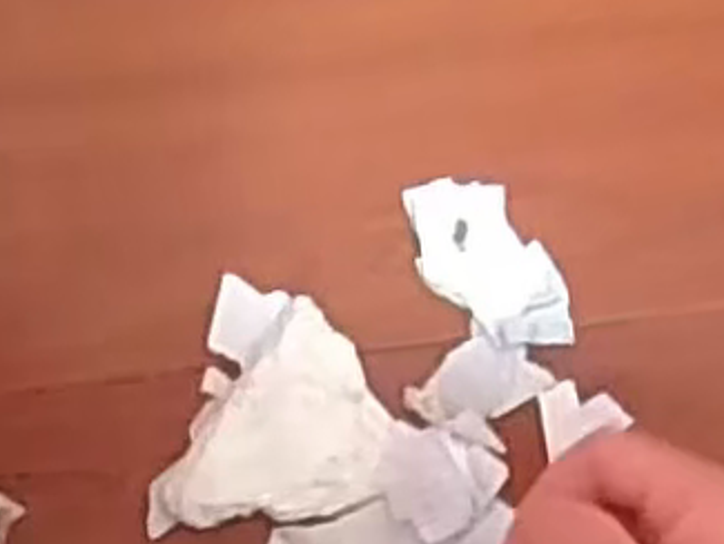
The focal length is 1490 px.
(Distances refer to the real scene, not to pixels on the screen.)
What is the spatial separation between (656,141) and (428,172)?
75 mm

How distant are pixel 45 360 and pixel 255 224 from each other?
0.076 m

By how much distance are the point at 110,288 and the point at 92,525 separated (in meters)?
0.070

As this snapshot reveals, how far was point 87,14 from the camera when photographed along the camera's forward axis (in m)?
0.463

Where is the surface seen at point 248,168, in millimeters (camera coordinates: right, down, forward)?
(-36, -32, 466)

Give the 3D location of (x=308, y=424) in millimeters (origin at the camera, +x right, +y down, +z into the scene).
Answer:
(-16, 45, 443)

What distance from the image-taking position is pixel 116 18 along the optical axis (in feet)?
1.527

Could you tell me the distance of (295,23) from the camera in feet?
1.551

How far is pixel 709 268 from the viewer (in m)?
0.480

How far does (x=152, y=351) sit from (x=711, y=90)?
0.196 meters

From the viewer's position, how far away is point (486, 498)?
457mm

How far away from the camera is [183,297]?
0.455 meters

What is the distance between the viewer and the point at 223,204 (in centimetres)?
46.3

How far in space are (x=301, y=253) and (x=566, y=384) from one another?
0.301ft

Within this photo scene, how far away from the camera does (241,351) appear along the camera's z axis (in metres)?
0.454

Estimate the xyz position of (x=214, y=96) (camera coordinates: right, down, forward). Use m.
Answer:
(-0.047, -0.055, 0.468)

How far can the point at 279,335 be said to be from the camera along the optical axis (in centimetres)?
45.3

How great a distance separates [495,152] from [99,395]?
145mm
